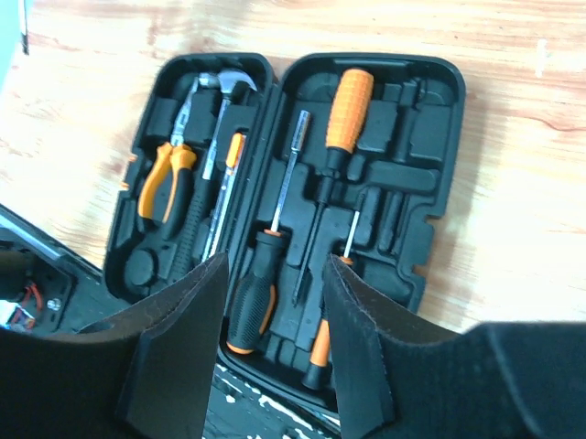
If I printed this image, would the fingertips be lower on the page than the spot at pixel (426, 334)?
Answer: No.
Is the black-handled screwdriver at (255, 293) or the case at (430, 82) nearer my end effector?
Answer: Closer one's the black-handled screwdriver.
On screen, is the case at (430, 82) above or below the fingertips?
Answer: The case at (430, 82) appears above the fingertips in the 2D image.
